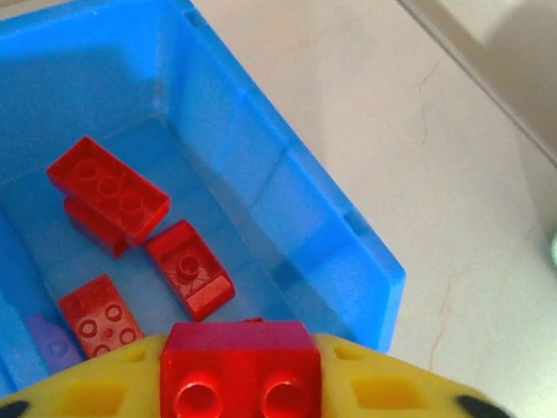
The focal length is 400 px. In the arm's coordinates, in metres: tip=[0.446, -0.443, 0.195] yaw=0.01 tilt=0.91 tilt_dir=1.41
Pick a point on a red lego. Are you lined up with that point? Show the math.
Red lego: at (242, 382)
Spot straight below the gripper: (241, 357)
Offset right in the image ≈ -0.004 m
Offset up in the image ≈ -0.006 m
Image right, in the arm's axes = (cos(yaw), sin(yaw)) = (cos(0.01), sin(0.01)) = (1.000, 0.010)
Image up, in the arm's axes = (-sin(yaw), cos(yaw)) = (-0.010, 1.000)
Move = offset right · image right + offset up · image up = -0.004 · (1.000, 0.010) + (-0.006) · (-0.010, 1.000) = (-0.004, -0.006) m
New position = tip + move = (0.446, -0.443) + (-0.004, -0.006) = (0.442, -0.449) m
Length of the move = √((-0.004)² + (-0.006)²) = 0.007 m
Lined up (within 0.02 m)? 0.007 < 0.02, so yes
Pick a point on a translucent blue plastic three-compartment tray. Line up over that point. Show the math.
Translucent blue plastic three-compartment tray: at (121, 66)
Spot straight below the gripper: (241, 357)
Offset right in the image ≈ -0.051 m
Offset up in the image ≈ 0.166 m
Image right, in the arm's axes = (cos(yaw), sin(yaw)) = (cos(0.01), sin(0.01)) = (1.000, 0.010)
Image up, in the arm's axes = (-sin(yaw), cos(yaw)) = (-0.010, 1.000)
Move = offset right · image right + offset up · image up = -0.051 · (1.000, 0.010) + 0.166 · (-0.010, 1.000) = (-0.053, 0.165) m
New position = tip + move = (0.446, -0.443) + (-0.053, 0.165) = (0.393, -0.278) m
Length of the move = √((-0.053)² + 0.165²) = 0.173 m
Lined up already (within 0.02 m)? 0.173 ≥ 0.02, so no
